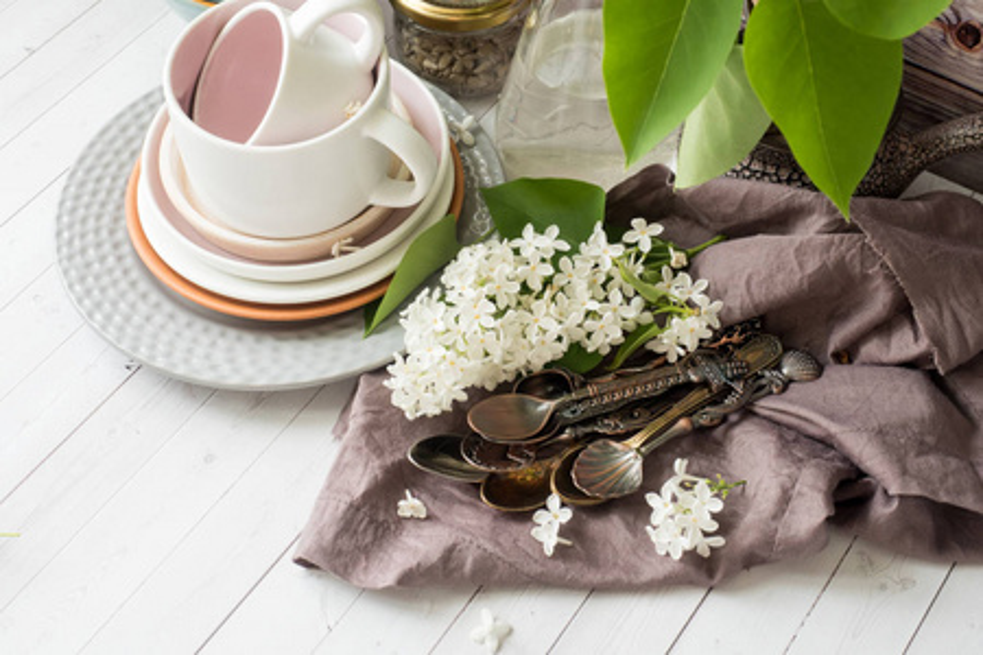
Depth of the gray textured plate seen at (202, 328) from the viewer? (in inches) Roughly 38.1 inches.
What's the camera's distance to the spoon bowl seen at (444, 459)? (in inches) Roughly 36.5 inches.
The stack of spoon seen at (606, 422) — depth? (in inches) Roughly 36.9 inches.
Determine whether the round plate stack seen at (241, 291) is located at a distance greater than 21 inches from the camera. Yes.
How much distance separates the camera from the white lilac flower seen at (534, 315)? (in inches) Roughly 36.7 inches.
